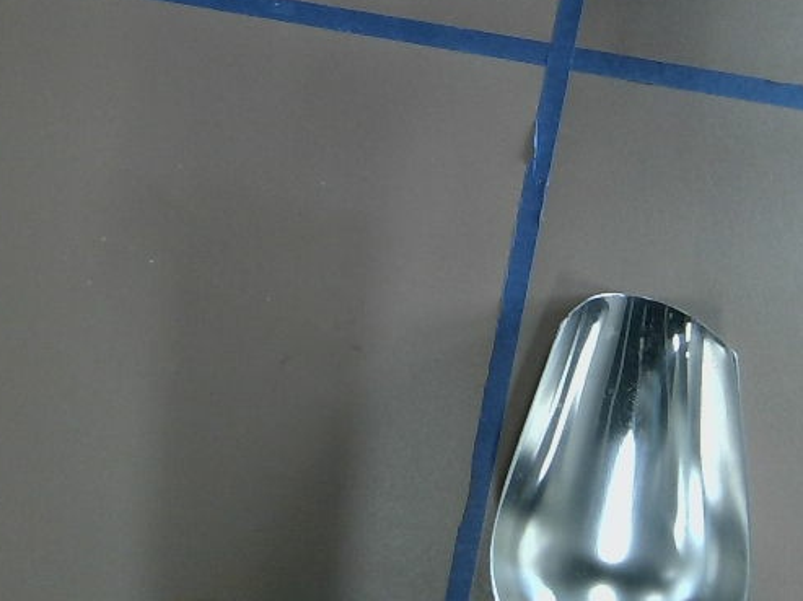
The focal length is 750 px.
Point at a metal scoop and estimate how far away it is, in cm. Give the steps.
Location: (624, 455)
Endpoints: (515, 447), (743, 447)
Apparent span = 743 - 515 = 228 px
True span ≈ 9.3 cm
Depth = focal length · true span / apparent span = 750 · 9.3 / 228 = 30.6 cm
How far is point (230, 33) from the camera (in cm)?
32.5
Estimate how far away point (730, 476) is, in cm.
30.6
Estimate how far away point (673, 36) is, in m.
0.32
